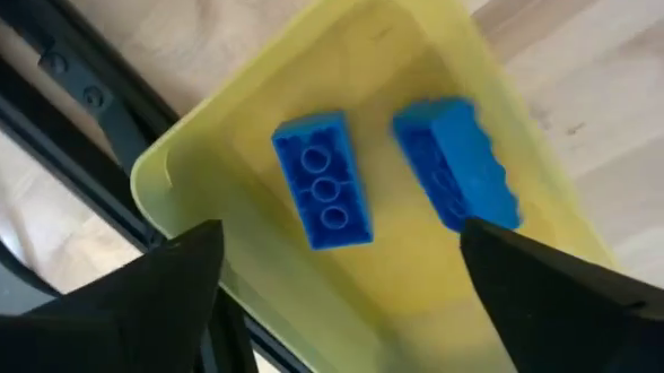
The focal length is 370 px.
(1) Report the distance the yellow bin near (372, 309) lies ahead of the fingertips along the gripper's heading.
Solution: 10.0 cm.
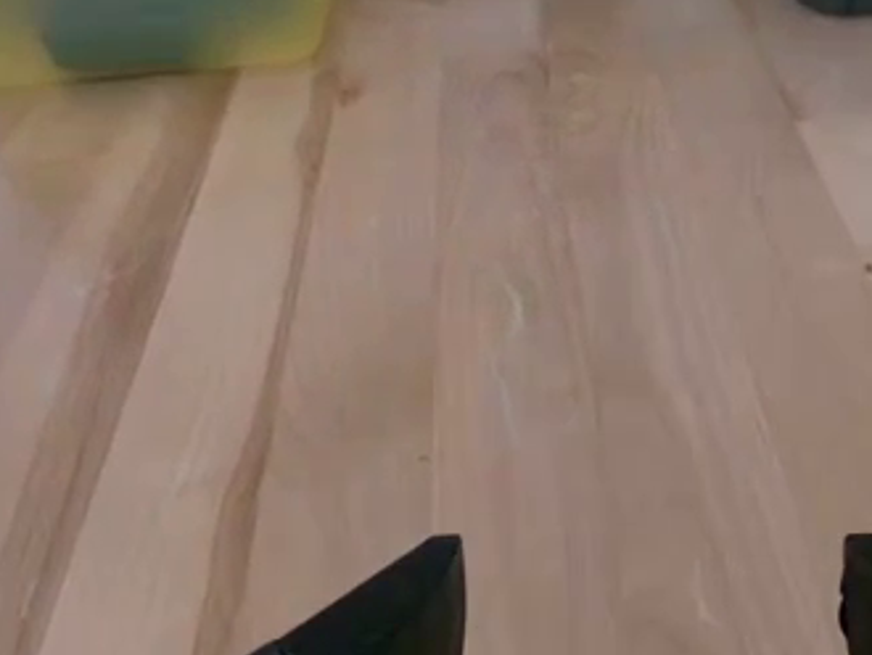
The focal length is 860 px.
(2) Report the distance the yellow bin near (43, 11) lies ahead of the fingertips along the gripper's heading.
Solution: 30.4 cm.
